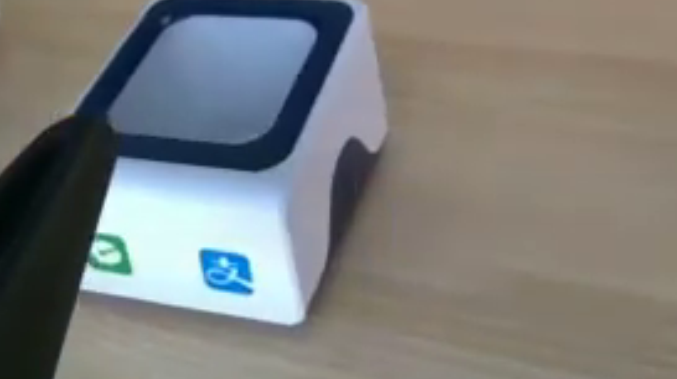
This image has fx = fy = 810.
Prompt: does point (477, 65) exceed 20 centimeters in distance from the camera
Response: yes

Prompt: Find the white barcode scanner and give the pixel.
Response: (234, 162)

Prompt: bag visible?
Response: no

